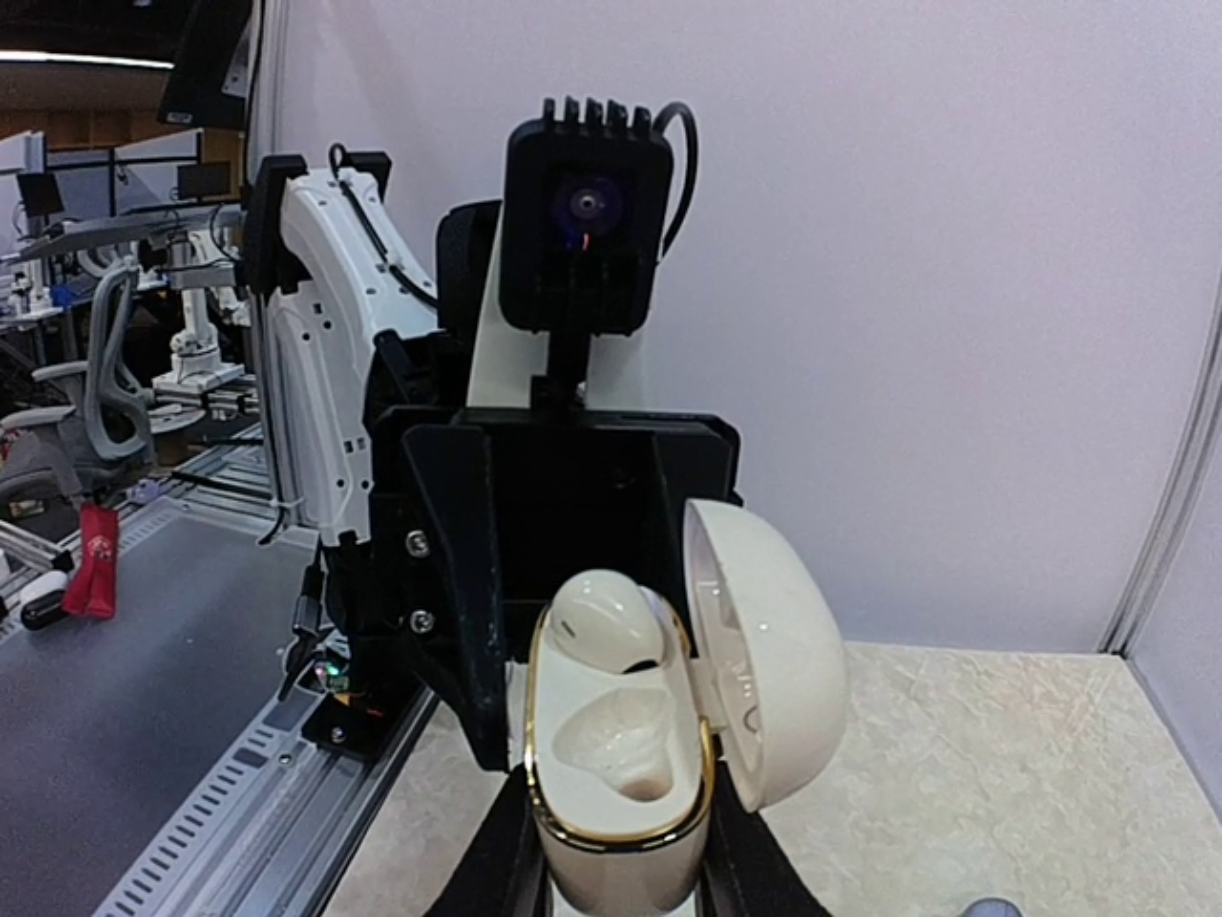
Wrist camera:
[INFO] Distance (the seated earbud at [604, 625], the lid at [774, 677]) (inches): 1.0
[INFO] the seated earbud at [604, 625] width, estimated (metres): 0.014
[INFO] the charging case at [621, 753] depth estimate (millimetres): 71
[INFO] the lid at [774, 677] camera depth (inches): 2.6
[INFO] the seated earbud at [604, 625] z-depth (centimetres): 8.4
